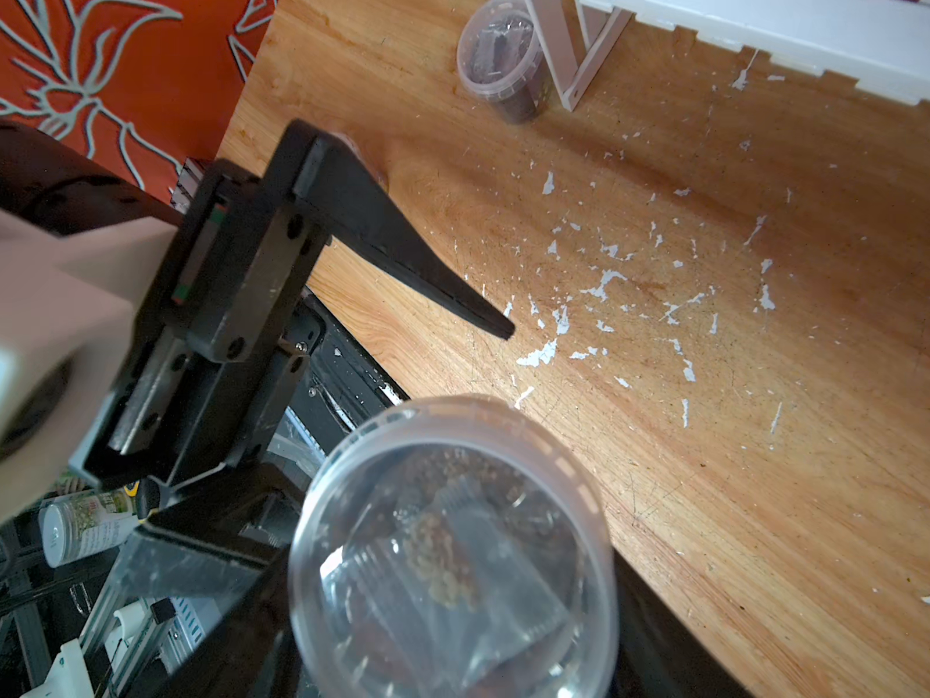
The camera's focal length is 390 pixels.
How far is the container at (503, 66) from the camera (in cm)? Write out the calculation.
Actual size: about 6.5 cm
Opposite edges: (460, 76), (542, 49)
Size in pixels = sqrt((542 - 460)^2 + (76 - 49)^2) = 86 px
Depth = focal length * actual size / size in pixels = 390 * 6.5 / 86 = 29.5 cm
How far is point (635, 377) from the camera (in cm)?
29.9
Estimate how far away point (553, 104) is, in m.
0.34
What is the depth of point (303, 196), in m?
0.12
